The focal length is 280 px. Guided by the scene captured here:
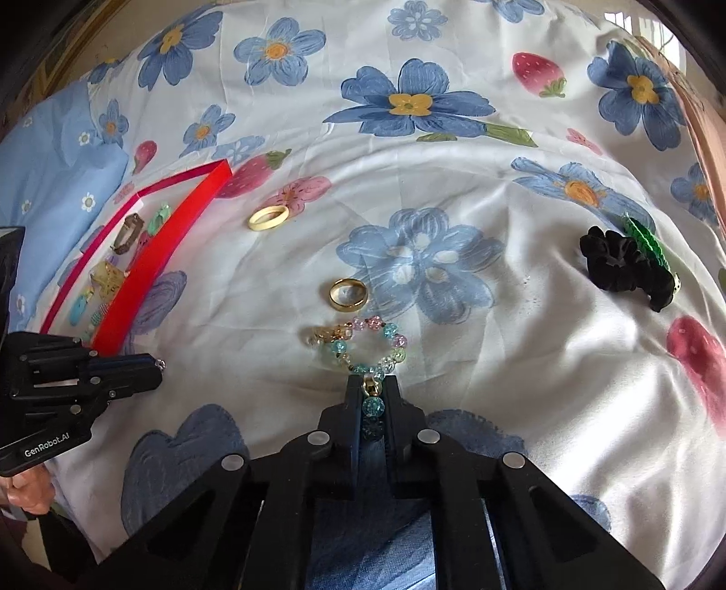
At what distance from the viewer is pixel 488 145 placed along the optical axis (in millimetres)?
279

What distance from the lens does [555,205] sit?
0.185m

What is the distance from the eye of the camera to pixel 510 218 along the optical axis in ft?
0.609

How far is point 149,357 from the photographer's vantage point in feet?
0.453

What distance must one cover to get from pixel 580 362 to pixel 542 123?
446mm

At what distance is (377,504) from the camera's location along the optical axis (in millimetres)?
85

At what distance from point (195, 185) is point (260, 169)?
0.095 meters

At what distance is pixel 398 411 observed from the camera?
0.307 feet

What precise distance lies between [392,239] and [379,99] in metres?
0.384

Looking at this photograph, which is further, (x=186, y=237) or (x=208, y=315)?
(x=186, y=237)

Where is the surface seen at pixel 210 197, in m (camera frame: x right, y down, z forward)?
(-0.181, -0.130, 0.265)

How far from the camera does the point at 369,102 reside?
0.398 metres

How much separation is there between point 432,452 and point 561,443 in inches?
2.28

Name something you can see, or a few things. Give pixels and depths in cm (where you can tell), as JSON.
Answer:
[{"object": "pastel bead bracelet", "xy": [363, 345]}, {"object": "gold ring", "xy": [348, 294]}, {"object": "flowery bed sheet", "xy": [520, 362], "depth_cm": 11.9}]

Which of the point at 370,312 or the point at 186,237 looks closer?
the point at 370,312

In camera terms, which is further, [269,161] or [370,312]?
[269,161]

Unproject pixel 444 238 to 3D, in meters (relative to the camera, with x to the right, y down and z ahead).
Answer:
(0.053, -0.051, 0.187)

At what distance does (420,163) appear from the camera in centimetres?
25.6
